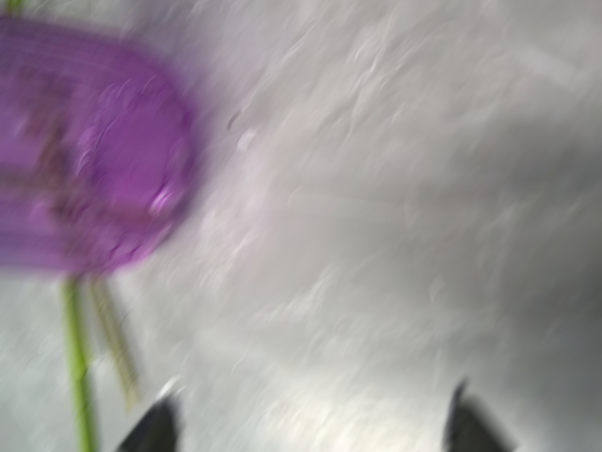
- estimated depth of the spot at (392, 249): 17 centimeters
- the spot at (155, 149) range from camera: 19 centimeters
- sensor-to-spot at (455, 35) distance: 15 centimeters
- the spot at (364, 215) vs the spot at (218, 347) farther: The spot at (218, 347)
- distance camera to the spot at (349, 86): 17 centimeters
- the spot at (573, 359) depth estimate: 14 centimeters
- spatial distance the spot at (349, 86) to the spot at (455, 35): 4 centimeters
